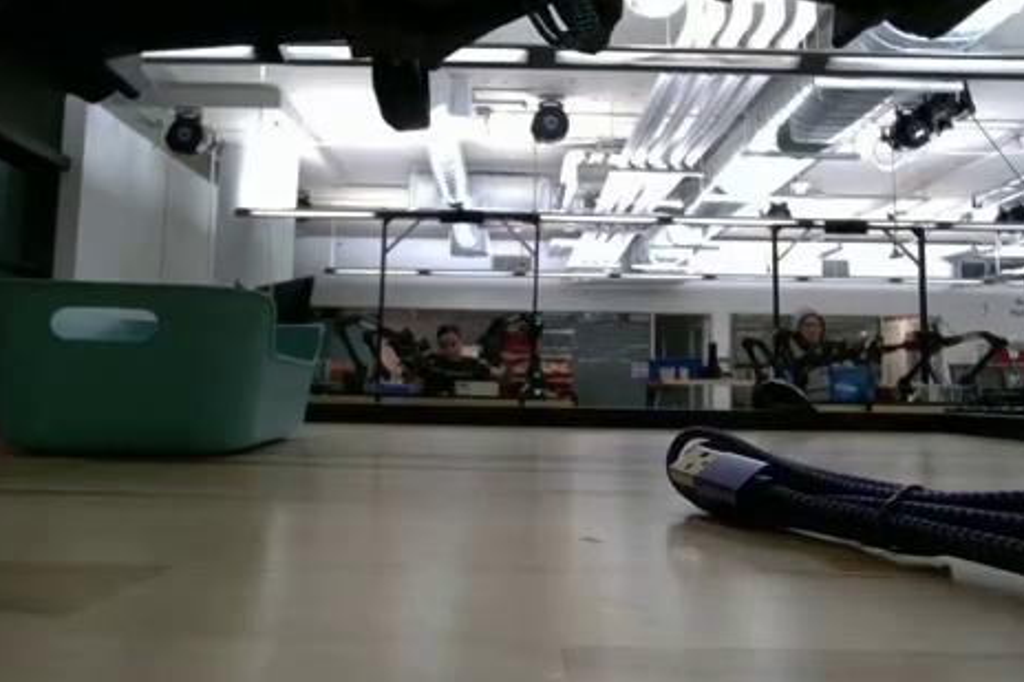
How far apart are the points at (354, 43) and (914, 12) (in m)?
0.29
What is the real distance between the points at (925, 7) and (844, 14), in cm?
4.2
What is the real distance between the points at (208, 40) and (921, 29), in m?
0.36
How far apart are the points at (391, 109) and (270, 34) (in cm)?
7.9
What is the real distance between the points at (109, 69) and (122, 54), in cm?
1.4
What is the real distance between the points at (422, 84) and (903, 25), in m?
0.27
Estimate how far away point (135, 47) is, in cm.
32.3
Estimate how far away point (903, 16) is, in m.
0.38
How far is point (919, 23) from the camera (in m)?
0.38
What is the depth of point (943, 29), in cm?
38.7
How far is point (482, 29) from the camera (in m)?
0.34
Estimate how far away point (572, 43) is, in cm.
42.1
